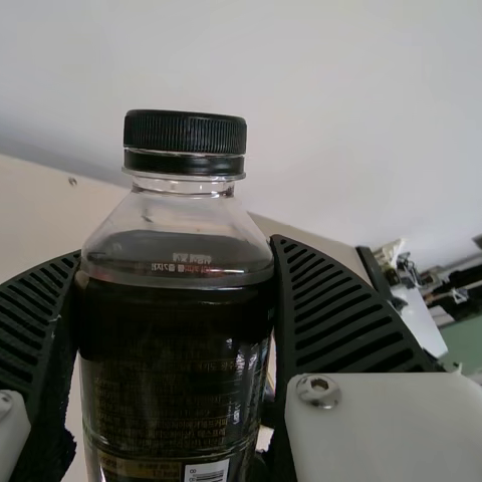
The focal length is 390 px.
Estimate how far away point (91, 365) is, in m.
0.104
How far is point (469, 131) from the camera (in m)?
0.882
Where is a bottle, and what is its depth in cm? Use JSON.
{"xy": [175, 288], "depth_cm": 9.4}
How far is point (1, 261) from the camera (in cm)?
49.9
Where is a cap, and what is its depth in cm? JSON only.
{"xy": [182, 136], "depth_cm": 10.1}
